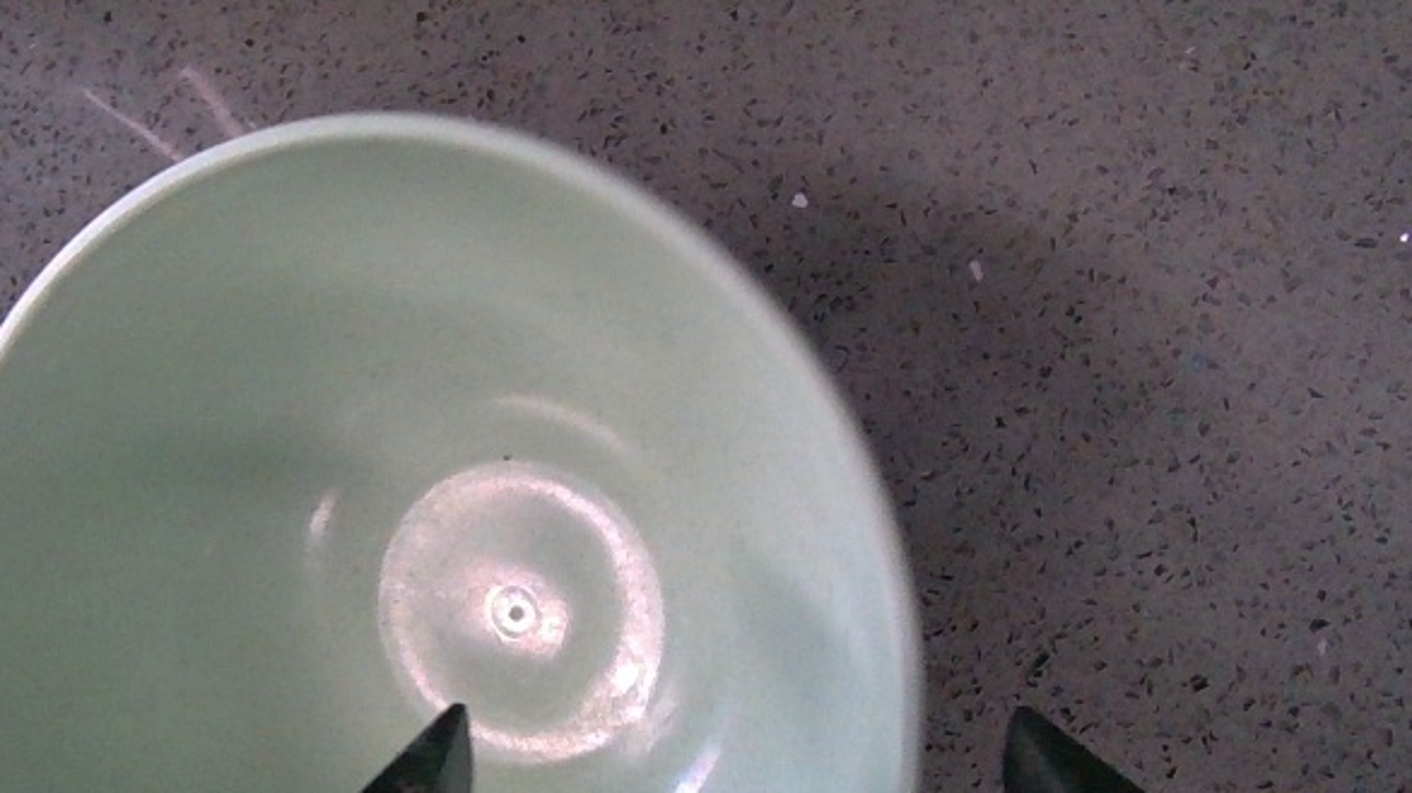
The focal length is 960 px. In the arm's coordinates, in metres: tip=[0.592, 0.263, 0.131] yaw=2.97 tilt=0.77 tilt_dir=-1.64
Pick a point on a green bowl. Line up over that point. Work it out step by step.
Green bowl: pixel (386, 420)
Going straight down, the gripper lands at: (723, 738)
Gap right in the picture ≈ -0.057 m
Gap up in the picture ≈ 0.053 m
Picture right, in the arm's axes = (cos(yaw), sin(yaw)) = (cos(2.97), sin(2.97)) = (-0.985, 0.171)
Picture up, in the arm's axes = (-sin(yaw), cos(yaw)) = (-0.171, -0.985)
Move = gap right · picture right + gap up · picture up = -0.057 · (-0.985, 0.171) + 0.053 · (-0.171, -0.985) = (0.047, -0.062) m
New position = tip + move = (0.592, 0.263) + (0.047, -0.062) = (0.639, 0.201) m
Length of the move = √(0.047² + (-0.062)²) = 0.078 m
Lined up before moving (within 0.02 m)? 0.078 ≥ 0.02, so no
